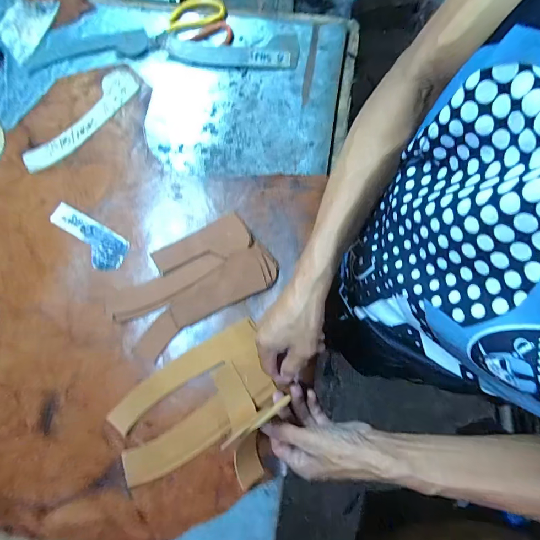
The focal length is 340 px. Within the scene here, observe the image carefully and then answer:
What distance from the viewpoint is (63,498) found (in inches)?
16.36

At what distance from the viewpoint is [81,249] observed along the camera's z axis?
1.574 feet

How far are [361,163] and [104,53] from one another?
47.4 centimetres

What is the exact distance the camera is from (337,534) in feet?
4.267

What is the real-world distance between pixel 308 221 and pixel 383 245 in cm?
15.4

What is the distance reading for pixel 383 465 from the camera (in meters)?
0.333

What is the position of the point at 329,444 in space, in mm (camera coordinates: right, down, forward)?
(62, 181, 350)

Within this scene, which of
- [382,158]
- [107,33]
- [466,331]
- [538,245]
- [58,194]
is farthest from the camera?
[107,33]

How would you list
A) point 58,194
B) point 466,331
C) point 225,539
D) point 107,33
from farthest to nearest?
point 107,33, point 58,194, point 225,539, point 466,331

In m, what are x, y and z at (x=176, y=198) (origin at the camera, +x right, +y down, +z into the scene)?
(-0.137, -0.104, 0.496)

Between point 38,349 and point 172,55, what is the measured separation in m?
0.474

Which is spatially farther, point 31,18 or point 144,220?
point 31,18

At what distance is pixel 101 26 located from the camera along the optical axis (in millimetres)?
556

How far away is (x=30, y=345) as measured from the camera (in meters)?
0.450

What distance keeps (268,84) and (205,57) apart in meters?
0.108

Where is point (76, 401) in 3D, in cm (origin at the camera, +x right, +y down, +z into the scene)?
(-25.3, 17.1, 44.2)

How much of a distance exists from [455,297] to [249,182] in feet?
1.076

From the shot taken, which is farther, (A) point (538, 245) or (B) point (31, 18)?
(B) point (31, 18)

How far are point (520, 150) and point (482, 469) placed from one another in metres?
0.285

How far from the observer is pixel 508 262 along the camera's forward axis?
22.1 centimetres

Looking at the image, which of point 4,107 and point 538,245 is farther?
point 4,107

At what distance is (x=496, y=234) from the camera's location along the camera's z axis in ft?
0.722

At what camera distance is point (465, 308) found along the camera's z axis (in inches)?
10.01
